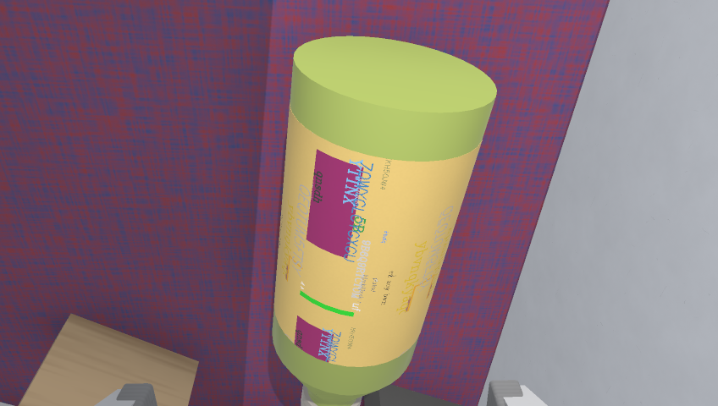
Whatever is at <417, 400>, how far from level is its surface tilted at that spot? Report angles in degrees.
90
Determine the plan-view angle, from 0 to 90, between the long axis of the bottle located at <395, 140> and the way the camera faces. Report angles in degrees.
13
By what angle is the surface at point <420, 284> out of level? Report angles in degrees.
36
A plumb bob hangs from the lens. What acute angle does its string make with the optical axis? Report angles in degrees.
35
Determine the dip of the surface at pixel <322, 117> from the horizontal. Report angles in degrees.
43
